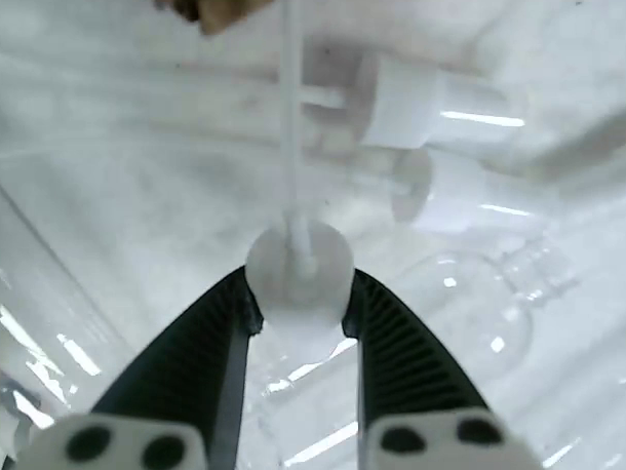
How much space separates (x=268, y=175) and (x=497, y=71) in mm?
75

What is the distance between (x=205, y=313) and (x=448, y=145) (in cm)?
8.6

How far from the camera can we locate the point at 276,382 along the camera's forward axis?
0.569 ft

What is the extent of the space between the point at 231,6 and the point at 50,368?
14.0 cm

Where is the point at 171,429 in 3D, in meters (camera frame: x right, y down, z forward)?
(-0.023, 0.031, 0.076)

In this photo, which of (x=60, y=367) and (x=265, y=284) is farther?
(x=60, y=367)

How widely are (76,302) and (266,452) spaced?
95 millimetres

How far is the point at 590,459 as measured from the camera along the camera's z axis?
0.704 ft

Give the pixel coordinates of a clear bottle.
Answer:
[476, 309]

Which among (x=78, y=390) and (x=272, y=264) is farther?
(x=78, y=390)

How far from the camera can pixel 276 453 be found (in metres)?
0.19

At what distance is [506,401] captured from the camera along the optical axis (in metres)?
0.19

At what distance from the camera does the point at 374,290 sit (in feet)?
0.40

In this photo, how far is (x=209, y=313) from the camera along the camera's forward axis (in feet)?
0.36

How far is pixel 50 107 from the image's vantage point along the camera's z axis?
0.13 metres

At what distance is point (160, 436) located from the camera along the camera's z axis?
0.244ft

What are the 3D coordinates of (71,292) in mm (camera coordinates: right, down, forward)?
(-77, 18, 149)
